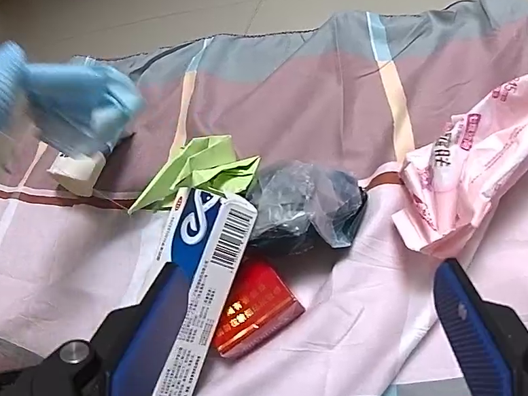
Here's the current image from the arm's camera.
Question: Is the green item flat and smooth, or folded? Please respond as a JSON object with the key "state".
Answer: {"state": "folded"}

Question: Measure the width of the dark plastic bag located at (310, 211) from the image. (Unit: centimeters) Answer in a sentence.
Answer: That'd be about 4.4 cm.

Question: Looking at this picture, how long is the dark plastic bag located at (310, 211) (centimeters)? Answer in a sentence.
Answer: I make the dark plastic bag located at (310, 211) about 6.9 cm.

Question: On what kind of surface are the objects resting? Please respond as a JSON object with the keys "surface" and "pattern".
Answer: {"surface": "fabric", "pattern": "striped"}

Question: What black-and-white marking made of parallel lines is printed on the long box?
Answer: A barcode

